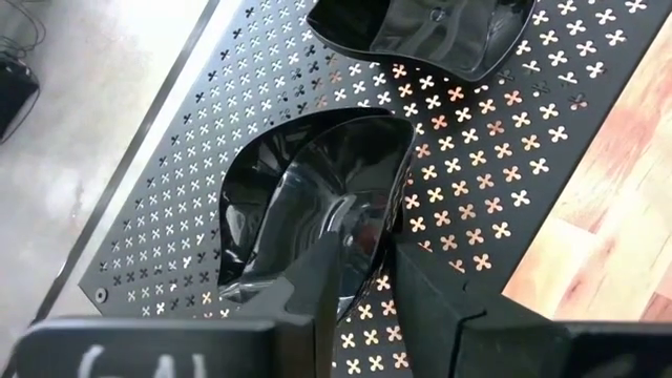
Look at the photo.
(1) What lateral and vertical jog brings the TCP onto the line toward the perforated black rack at 474,125?
(A) 0.05 meters to the left; 0.03 meters up
(B) 0.05 meters to the right; 0.03 meters down
(C) 0.05 meters to the left; 0.03 meters down
(D) 0.05 meters to the right; 0.03 meters up
Solution: D
(2) How much distance separates the camera from the perforated black rack at 474,125?
(A) 0.05 meters
(B) 0.11 meters
(C) 0.07 meters
(D) 0.16 meters
Solution: D
